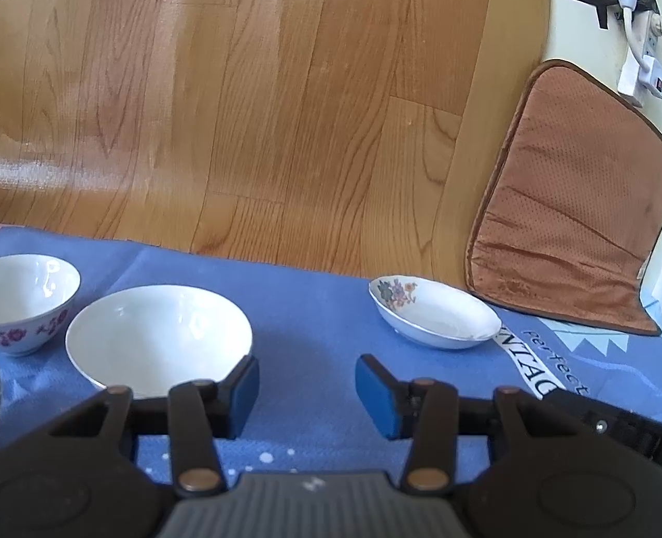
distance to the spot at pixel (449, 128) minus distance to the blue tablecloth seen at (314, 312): 4.1 inches
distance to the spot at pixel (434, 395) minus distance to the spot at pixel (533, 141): -12.0 inches
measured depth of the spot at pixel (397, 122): 15.7 inches
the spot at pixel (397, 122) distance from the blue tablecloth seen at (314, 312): 9.2 inches
